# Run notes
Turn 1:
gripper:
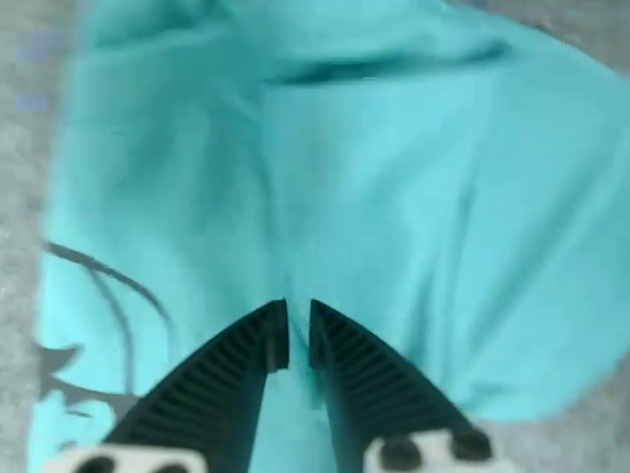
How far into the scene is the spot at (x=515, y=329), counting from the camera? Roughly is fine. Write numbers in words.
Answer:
Seventeen centimetres
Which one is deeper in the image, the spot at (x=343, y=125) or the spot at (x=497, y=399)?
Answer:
The spot at (x=497, y=399)
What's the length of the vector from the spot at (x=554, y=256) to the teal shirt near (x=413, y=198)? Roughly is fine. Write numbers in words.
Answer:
Five centimetres
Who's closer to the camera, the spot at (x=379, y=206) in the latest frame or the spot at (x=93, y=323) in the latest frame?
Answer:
The spot at (x=379, y=206) in the latest frame
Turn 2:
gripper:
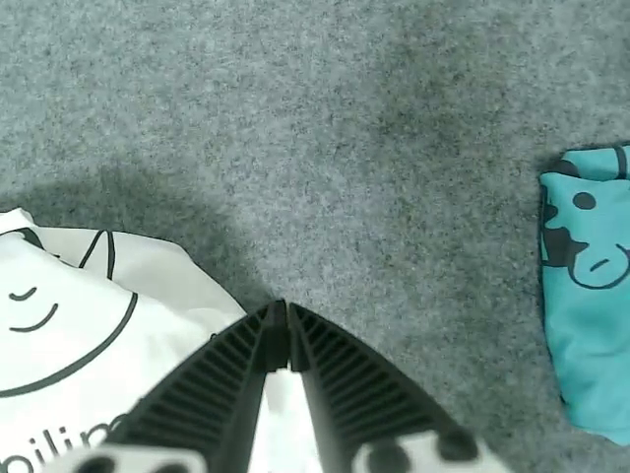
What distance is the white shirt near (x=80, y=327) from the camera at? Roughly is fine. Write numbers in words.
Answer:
Nineteen centimetres
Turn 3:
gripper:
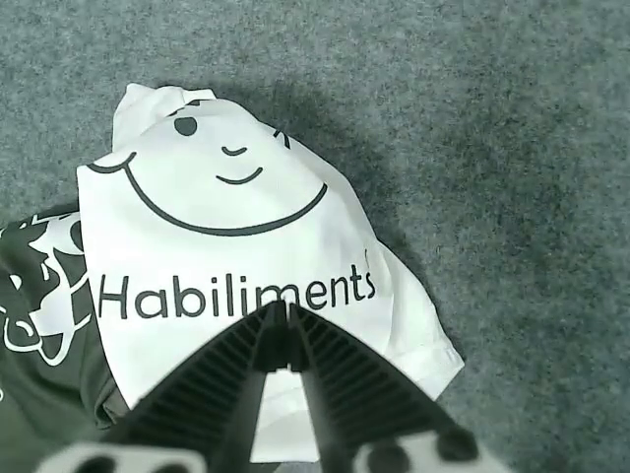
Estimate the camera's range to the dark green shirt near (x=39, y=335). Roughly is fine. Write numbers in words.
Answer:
Twenty-five centimetres
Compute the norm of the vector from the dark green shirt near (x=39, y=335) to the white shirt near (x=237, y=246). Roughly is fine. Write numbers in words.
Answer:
Fourteen centimetres
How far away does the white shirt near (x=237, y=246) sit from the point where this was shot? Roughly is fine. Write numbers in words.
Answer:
Nineteen centimetres
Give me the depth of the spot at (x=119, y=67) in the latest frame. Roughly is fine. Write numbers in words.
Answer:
Thirty-one centimetres
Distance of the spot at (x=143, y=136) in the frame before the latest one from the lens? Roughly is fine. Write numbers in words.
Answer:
Twenty-eight centimetres
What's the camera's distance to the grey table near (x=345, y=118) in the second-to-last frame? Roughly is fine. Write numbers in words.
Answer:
Twenty-seven centimetres
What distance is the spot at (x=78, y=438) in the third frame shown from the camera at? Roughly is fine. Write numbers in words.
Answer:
Twenty-six centimetres
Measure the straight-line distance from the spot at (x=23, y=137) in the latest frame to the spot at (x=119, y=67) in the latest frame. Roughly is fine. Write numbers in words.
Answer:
Eight centimetres
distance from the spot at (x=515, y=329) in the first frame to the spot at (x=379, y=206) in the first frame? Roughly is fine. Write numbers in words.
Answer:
Eight centimetres
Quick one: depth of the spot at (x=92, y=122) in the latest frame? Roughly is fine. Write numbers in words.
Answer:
Thirty-one centimetres
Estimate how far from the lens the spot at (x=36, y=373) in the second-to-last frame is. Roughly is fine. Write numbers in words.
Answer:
Eighteen centimetres
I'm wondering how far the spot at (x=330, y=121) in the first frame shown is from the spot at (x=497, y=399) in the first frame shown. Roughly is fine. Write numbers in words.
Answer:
Thirteen centimetres
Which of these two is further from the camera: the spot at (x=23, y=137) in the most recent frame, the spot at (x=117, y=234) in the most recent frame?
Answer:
The spot at (x=23, y=137) in the most recent frame
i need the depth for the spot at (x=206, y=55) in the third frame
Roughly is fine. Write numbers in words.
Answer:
Thirty centimetres
